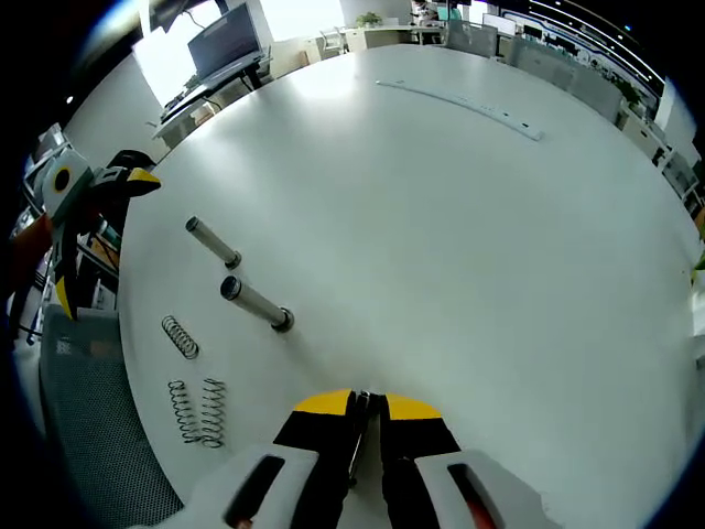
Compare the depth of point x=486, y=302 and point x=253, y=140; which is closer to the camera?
Point x=486, y=302
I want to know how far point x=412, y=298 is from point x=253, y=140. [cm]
32.5 centimetres
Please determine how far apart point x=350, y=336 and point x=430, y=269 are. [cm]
6.7 centimetres
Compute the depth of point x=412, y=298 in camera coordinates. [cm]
14.3 centimetres
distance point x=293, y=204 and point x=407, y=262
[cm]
11.5 centimetres
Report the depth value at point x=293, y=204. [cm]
19.5 centimetres
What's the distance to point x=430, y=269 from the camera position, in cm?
14.9 centimetres
